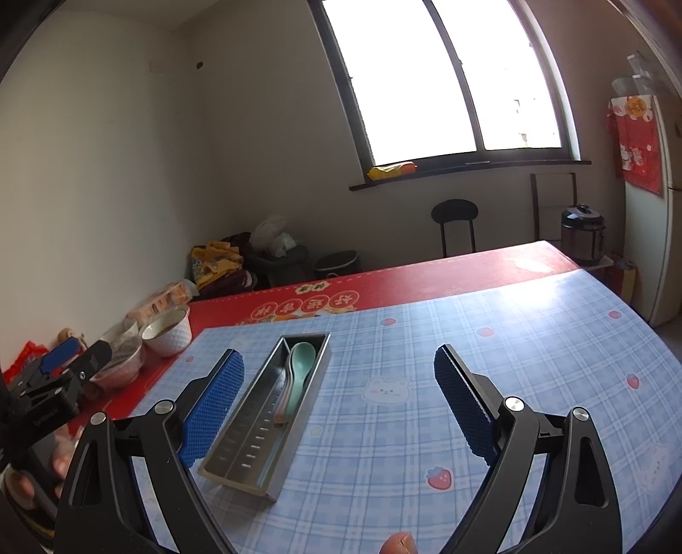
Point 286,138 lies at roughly 1265 millimetres from the camera.
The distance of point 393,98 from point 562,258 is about 1235 millimetres.
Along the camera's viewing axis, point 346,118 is 1182 millimetres out.
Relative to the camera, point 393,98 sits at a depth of 1191 millimetres.
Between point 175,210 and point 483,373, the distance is 1337 millimetres.
